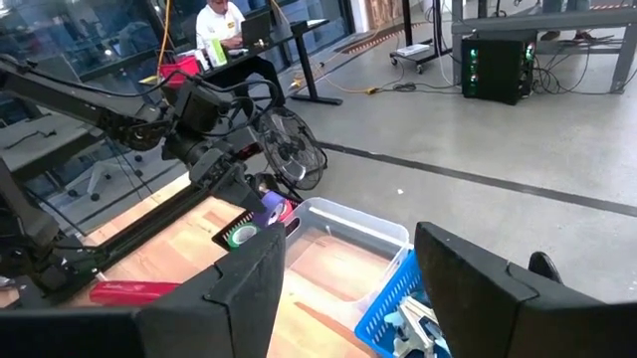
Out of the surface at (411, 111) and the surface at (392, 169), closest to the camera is the surface at (392, 169).
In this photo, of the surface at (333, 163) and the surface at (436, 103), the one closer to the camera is the surface at (333, 163).
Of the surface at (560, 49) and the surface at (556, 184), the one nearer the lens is the surface at (556, 184).
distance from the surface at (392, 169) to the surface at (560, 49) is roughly 5.8 ft
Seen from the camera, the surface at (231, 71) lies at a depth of 9.1 ft.
